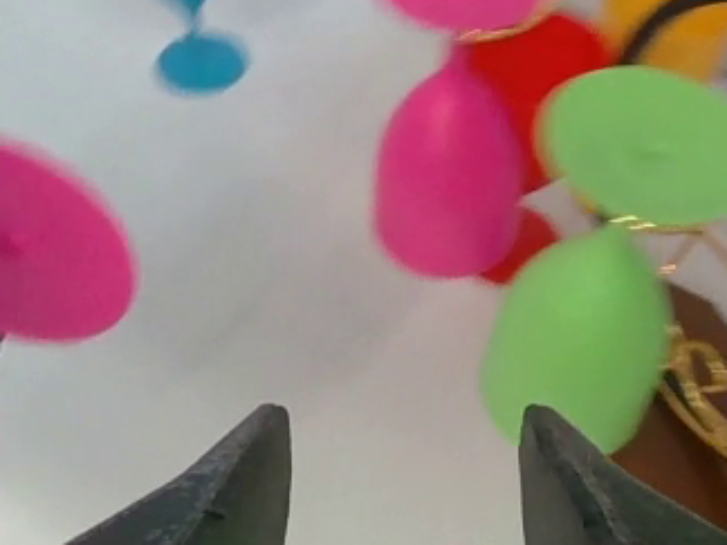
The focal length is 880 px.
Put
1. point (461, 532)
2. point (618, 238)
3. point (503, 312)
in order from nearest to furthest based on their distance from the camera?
point (618, 238)
point (503, 312)
point (461, 532)

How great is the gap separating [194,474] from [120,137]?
24.63 inches

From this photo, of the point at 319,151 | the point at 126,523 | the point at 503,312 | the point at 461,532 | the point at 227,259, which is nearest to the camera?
the point at 126,523

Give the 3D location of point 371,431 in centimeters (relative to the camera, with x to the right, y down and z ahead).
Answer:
(0.5, 9.9, 53.8)

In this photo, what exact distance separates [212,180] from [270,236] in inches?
2.85

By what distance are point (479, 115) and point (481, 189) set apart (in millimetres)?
38

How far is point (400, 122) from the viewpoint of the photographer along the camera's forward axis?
17.62 inches

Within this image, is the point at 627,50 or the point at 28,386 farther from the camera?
the point at 28,386

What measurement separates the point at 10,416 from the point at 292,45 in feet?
1.262

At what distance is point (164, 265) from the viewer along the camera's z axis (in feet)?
2.034

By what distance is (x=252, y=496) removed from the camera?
110 millimetres

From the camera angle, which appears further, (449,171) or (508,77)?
(508,77)

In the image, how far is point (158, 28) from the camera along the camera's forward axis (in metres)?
0.778

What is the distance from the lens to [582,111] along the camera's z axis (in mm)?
308

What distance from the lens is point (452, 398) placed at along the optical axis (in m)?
0.551

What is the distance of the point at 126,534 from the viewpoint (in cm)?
9.1

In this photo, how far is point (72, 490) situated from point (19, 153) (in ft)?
0.994

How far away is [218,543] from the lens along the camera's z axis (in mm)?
91

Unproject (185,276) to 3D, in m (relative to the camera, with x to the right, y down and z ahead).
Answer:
(-0.122, 0.004, 0.614)

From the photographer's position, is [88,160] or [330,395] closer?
[330,395]

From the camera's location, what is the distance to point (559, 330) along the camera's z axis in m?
0.357

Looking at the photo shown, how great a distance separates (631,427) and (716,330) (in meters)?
0.199

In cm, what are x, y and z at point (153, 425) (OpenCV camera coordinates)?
(-12.9, 9.5, 54.6)
